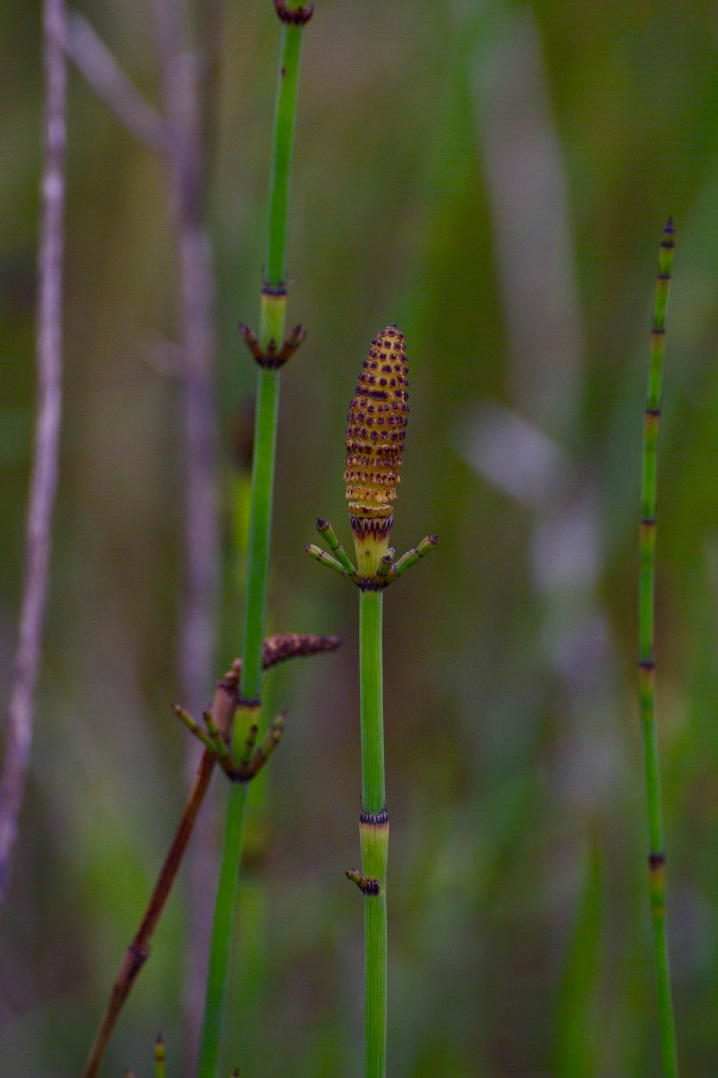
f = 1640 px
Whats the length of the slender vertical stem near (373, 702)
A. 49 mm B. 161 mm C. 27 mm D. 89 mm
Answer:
C.
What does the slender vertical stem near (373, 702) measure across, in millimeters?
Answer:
3 mm.
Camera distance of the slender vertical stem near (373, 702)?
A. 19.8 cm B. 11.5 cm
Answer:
A.
